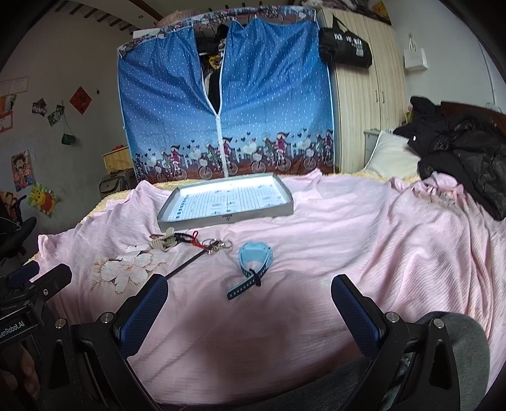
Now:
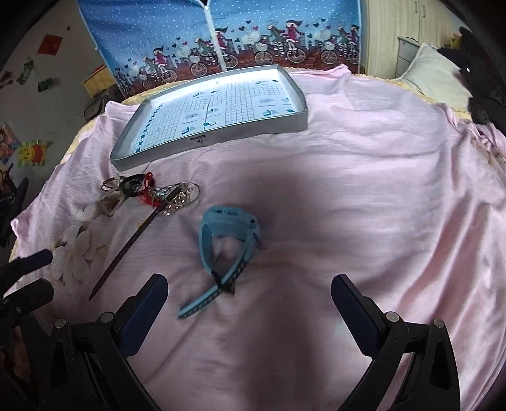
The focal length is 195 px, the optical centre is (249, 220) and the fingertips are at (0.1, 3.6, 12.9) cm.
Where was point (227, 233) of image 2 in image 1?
[254, 257]
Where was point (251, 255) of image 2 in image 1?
[269, 265]
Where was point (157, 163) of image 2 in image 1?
[196, 229]
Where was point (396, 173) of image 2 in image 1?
[348, 226]
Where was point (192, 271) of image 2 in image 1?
[233, 276]
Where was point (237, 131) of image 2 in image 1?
[250, 214]
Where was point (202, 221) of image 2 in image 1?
[238, 253]
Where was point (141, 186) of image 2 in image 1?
[189, 238]
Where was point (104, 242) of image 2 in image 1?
[165, 261]
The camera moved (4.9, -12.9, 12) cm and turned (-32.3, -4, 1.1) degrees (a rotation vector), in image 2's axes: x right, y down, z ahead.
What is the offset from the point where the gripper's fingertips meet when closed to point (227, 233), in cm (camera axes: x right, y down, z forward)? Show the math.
In image 1: (254, 257)
Lens distortion: small
Without the rotation = (254, 257) rotated by (32.3, 4, -1.1) degrees = (268, 143)
Parallax in y = 143 − 233 = -90 px
Pixels from centre = 143 − 220 = -77 px
Depth = (focal length × move down − pixels from centre × move ahead) / parallax = (195 × (-12.9) − (-77) × 12) / (-90) = (-2515.5 − (-924)) / (-90) = -1591.5 / (-90) = 17.7 cm
Right of the camera = (x − centre x) × depth / focal length = (227 − 249) × 17.7 / 195 = -2.0 cm
Down from the camera = (y − centre y) × depth / focal length = (233 − 220) × 17.7 / 195 = 1.2 cm
Offset = (right, down, depth) − fingertips = (-2.0, 1.2, 17.7) − (0.1, 3.6, 12.9) = (-2.1, -2.4, 4.8) cm
Between the fingers? no
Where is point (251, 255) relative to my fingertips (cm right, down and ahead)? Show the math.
In image 1: (269, 265)
Lens distortion: small
Without the rotation = (269, 265) rotated by (32.3, 4, -1.1) degrees = (284, 151)
Parallax in y = 151 − 255 = -104 px
Pixels from centre = 151 − 220 = -69 px
Depth = (focal length × move down − pixels from centre × move ahead) / parallax = (195 × (-12.9) − (-69) × 12) / (-104) = (-2515.5 − (-828)) / (-104) = -1687.5 / (-104) = 16.2 cm
Right of the camera = (x − centre x) × depth / focal length = (251 − 249) × 16.2 / 195 = 0.2 cm
Down from the camera = (y − centre y) × depth / focal length = (255 − 220) × 16.2 / 195 = 2.9 cm
Offset = (right, down, depth) − fingertips = (0.2, 2.9, 16.2) − (0.1, 3.6, 12.9) = (0.1, -0.7, 3.3) cm
Between the fingers? no
